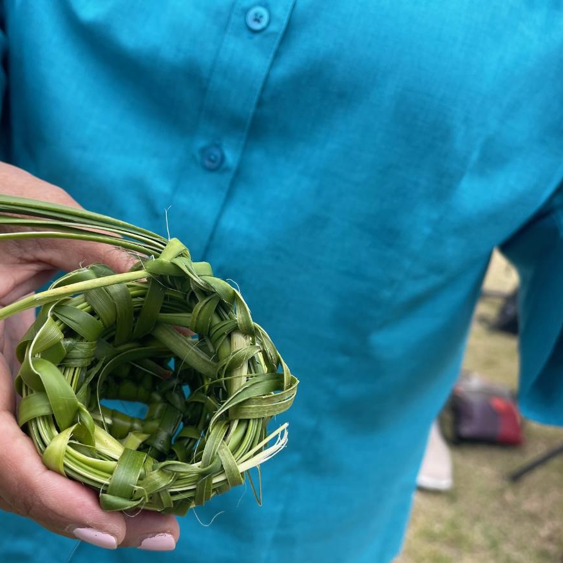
Input: 0.5 meters wide hole, the red and grey bag seen at (485, 412) pass or not
Yes or no?
Output: yes
Input: The white shoe seen at (436, 464): how wide? Tell me briefly.
Output: About 0.09 meters, judging by the image.
Input: How far away does the tripod leg seen at (547, 457) sit from the point where this was shot? Tell me briefly.
Output: Looks like 2.88 meters.
